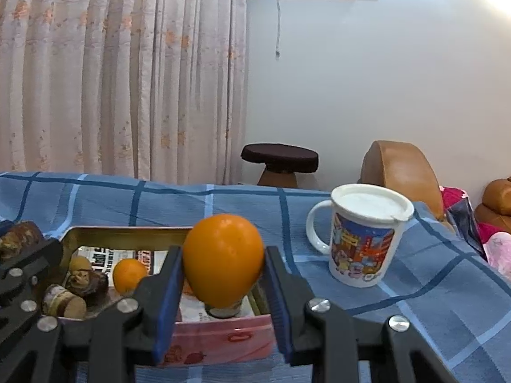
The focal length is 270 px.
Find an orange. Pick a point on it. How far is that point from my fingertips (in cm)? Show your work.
Where the fingertips would meet: pixel (223, 261), depth ≈ 12.9 cm
Orange: pixel (223, 249), depth ≈ 10.4 cm
Forward = object depth − fingertip depth = 10.4 − 12.9 = -2.5 cm
Right of the fingertips ≈ 0.0 cm
Down from the fingertips ≈ -1.2 cm
Distance = √(forward² + right² + down²) = √((-2.5)² + 0.0² + (-1.2)²) = 2.8 cm
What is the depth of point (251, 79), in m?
2.529
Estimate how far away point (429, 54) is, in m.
1.596
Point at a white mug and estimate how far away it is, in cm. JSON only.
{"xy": [371, 215], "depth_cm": 23.8}
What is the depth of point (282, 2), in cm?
214.9
